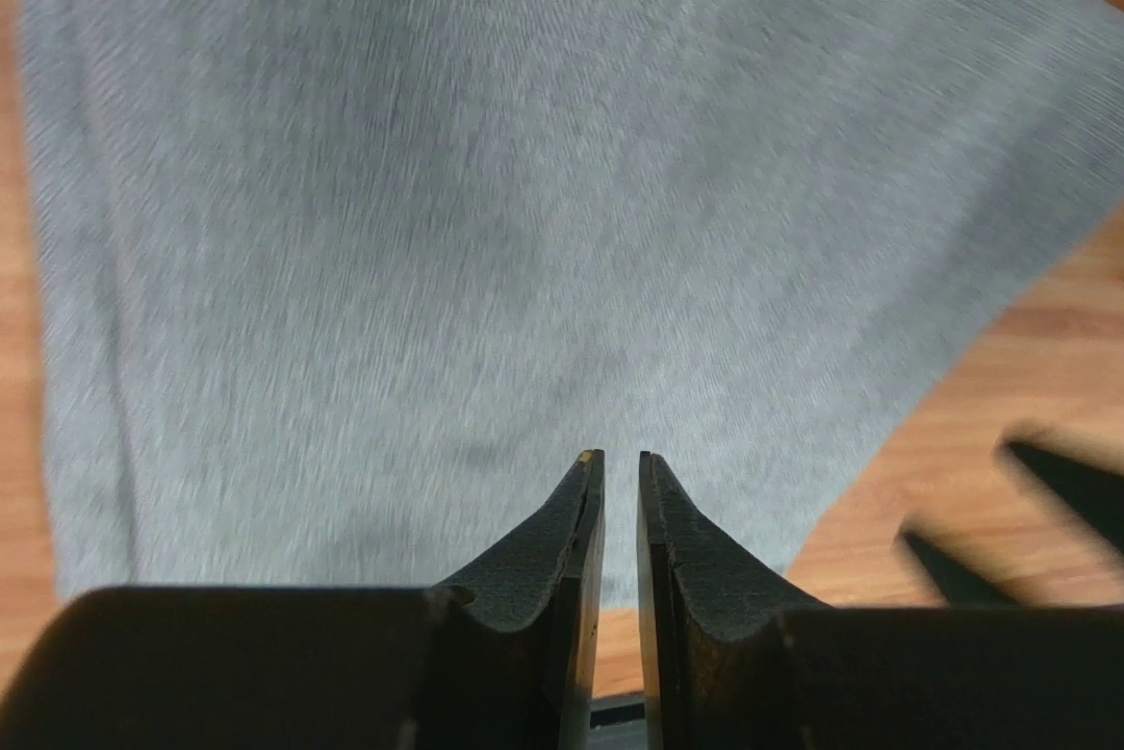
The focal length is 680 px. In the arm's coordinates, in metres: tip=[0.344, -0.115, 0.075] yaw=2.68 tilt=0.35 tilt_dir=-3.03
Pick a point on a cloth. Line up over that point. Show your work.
Cloth: at (460, 241)
Going straight down, the gripper lands at: (559, 316)
Gap right in the picture ≈ -0.024 m
Gap up in the picture ≈ 0.028 m
Picture right, in the arm's axes = (cos(yaw), sin(yaw)) = (cos(2.68), sin(2.68)) = (-0.895, 0.445)
Picture up, in the arm's axes = (-sin(yaw), cos(yaw)) = (-0.445, -0.895)
Move = gap right × picture right + gap up × picture up = -0.024 × (-0.895, 0.445) + 0.028 × (-0.445, -0.895) = (0.009, -0.036) m
Target = tip + move = (0.344, -0.115) + (0.009, -0.036) = (0.353, -0.151) m
Distance to move = √(0.009² + (-0.036)²) = 0.037 m
Lined up to begin with (within 0.02 m)? 0.037 ≥ 0.02, so no
